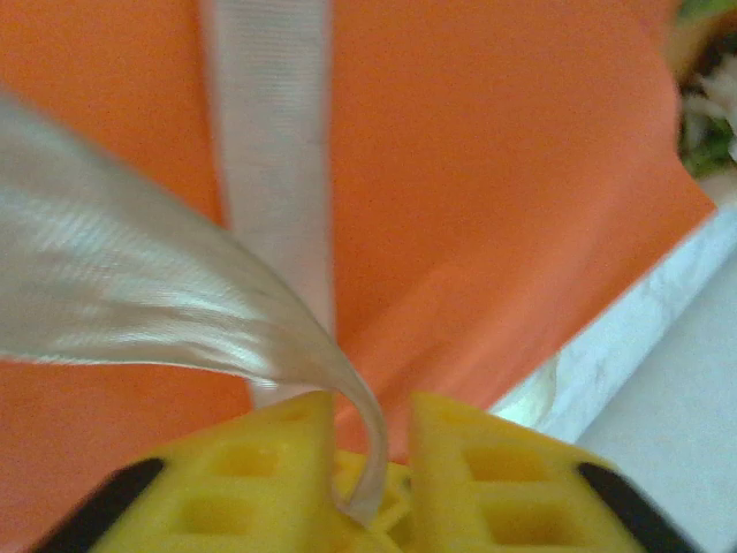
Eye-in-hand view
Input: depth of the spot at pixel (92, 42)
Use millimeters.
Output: 82 millimeters
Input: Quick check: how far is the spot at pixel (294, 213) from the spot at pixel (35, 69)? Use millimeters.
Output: 61 millimeters
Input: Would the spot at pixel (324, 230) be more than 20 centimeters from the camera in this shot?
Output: No
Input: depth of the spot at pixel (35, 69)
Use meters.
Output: 0.079 meters
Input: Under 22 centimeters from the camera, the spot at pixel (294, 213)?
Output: Yes
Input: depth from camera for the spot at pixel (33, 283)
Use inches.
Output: 3.5 inches
